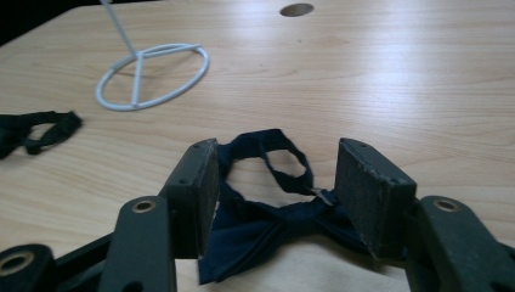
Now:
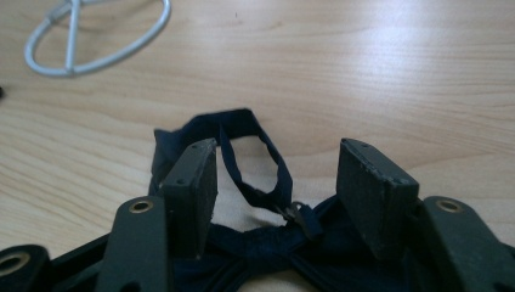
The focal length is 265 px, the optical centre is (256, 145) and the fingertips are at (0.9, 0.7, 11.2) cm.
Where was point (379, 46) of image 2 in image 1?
[371, 86]
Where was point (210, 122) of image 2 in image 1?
[251, 138]
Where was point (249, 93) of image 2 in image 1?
[276, 120]
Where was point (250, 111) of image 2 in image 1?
[280, 130]
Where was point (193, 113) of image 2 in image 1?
[235, 135]
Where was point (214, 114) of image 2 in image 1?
[253, 133]
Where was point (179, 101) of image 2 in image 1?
[222, 127]
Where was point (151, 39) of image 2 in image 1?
[195, 83]
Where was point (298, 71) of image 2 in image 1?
[311, 104]
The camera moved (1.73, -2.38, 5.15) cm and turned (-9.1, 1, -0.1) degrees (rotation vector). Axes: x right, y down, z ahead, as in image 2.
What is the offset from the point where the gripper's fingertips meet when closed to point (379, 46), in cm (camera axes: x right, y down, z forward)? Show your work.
Match in image 1: (371, 86)
Lens distortion: small
Corrected for the turn = (371, 86) rotated by (9.1, -1, 0.1) degrees = (371, 41)
Shift in x = 371 - 379 = -8 px, too small to triangulate
Depth by eye ≈ 17.5 cm
Right of the camera = (x - centre x) · depth / focal length = (379 - 256) · 17.5 / 265 = 8.1 cm
Down from the camera = (y - centre y) · depth / focal length = (46 - 145) · 17.5 / 265 = -6.5 cm
Offset = (right, down, depth) - fingertips = (8.1, -6.5, 17.5) - (0.9, 0.7, 11.2) = (7.2, -7.2, 6.3) cm
Is that point where the fingertips would close? no
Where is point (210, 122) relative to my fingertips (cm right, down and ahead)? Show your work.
Match in image 1: (251, 138)
Lens distortion: small
Corrected for the turn = (251, 138) rotated by (9.1, -1, 0.1) degrees = (246, 95)
Shift in x = 246 - 210 = 36 px
Pixels from centre = 246 - 256 = -10 px
Depth = (focal length · move right - pixels from centre · move ahead) / shift = (265 · 1.73 - (-10) · 5.15) / 36 = (458.45 - (-51.5)) / 36 = 509.95 / 36 = 14.2 cm
Right of the camera = (x - centre x) · depth / focal length = (210 - 256) · 14.2 / 265 = -2.5 cm
Down from the camera = (y - centre y) · depth / focal length = (122 - 145) · 14.2 / 265 = -1.2 cm
Offset = (right, down, depth) - fingertips = (-2.5, -1.2, 14.2) - (0.9, 0.7, 11.2) = (-3.4, -1.9, 3.0) cm
Is that point where the fingertips would close? no
